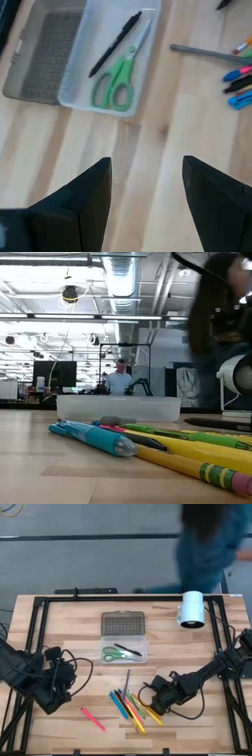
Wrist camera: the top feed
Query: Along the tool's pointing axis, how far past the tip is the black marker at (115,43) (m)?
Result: about 0.319 metres
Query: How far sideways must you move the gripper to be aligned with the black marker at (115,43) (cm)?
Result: 3.4 centimetres to the left
